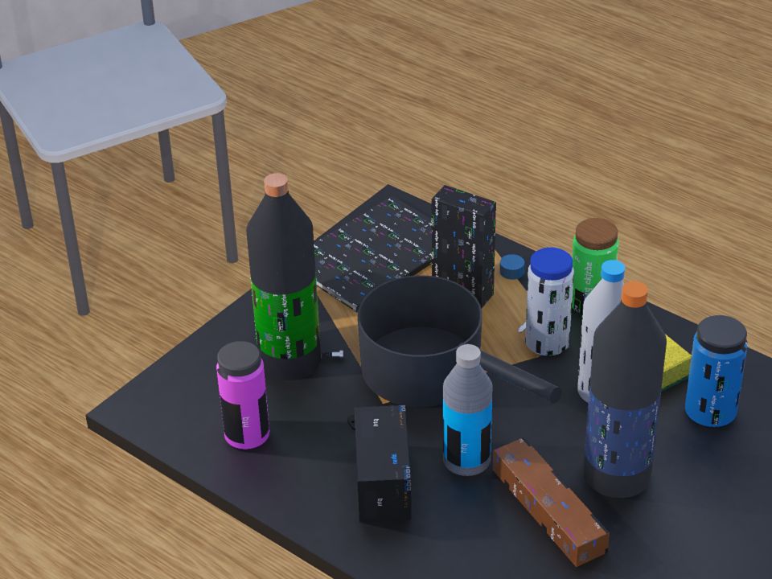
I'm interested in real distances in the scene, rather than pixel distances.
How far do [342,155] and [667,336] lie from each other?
2.123 m

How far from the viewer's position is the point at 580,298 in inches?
93.96

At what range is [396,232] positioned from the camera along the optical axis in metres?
2.547

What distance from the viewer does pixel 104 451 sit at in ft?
11.546

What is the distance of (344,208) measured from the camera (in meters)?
4.154

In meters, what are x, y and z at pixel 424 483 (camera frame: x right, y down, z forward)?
(0.049, 0.251, 2.160)

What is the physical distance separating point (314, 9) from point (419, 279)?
2704 mm

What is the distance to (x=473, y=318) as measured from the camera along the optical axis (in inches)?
91.20

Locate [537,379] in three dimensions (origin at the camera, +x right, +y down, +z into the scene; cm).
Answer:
(19.4, 11.4, 213.1)

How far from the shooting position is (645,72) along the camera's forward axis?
4.603m

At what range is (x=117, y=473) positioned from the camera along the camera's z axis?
11.384 ft

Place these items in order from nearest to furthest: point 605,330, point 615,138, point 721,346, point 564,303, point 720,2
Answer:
1. point 605,330
2. point 721,346
3. point 564,303
4. point 615,138
5. point 720,2

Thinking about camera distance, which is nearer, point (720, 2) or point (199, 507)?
point (199, 507)

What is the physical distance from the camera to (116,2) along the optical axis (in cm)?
461.2

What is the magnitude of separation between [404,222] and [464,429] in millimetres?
537

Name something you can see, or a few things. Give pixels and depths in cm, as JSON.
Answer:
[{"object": "bottle", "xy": [624, 396], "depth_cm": 202.0}, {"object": "jar", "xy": [243, 395], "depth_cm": 214.4}]

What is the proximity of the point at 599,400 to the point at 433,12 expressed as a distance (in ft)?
9.791

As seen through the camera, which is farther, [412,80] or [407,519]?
[412,80]
